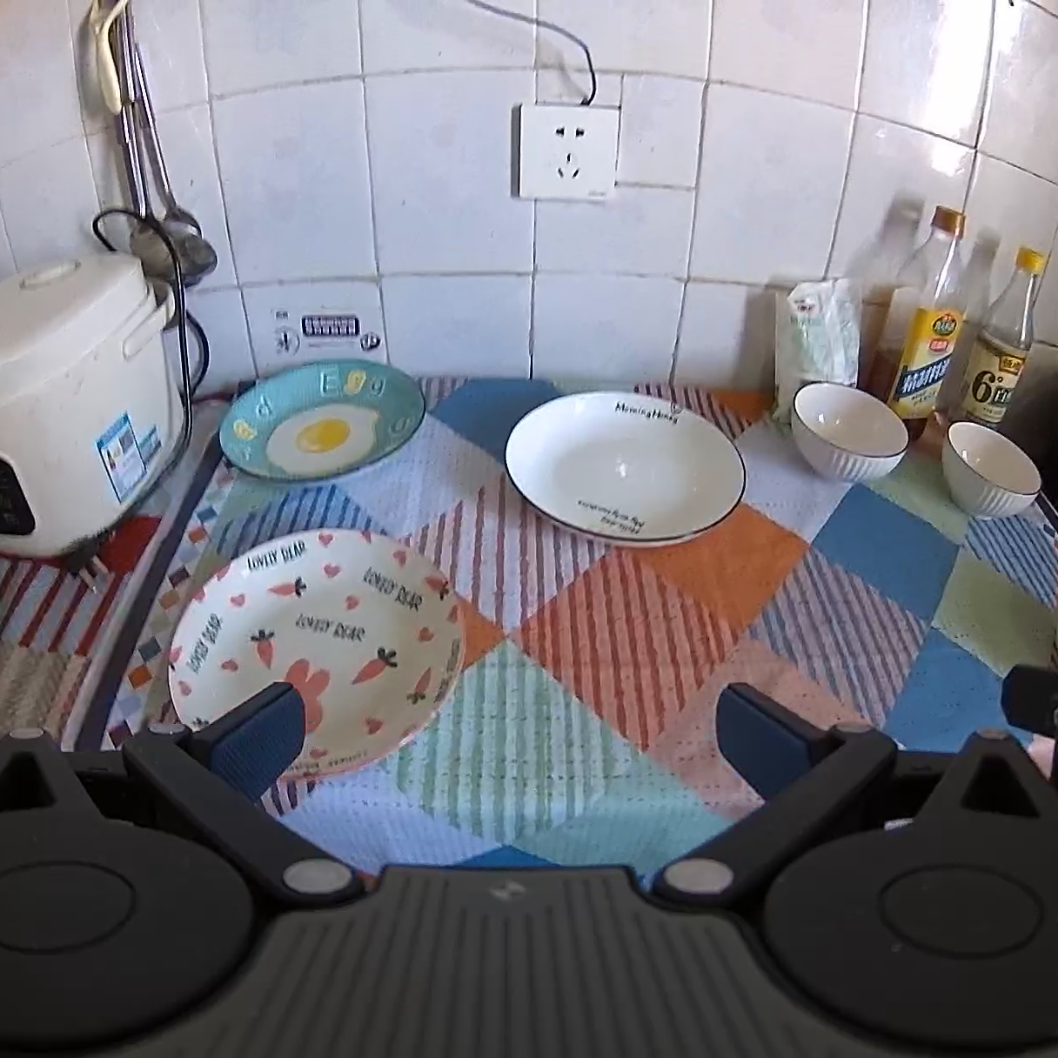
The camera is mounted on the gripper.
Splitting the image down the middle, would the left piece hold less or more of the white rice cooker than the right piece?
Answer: More.
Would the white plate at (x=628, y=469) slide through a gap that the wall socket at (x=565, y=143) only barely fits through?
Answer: No.
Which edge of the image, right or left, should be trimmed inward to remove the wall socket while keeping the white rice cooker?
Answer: Right.
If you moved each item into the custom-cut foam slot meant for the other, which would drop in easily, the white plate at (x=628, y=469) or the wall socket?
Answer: The wall socket.
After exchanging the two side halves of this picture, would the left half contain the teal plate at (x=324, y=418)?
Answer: No.
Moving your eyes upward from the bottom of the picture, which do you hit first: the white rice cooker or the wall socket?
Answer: The white rice cooker.
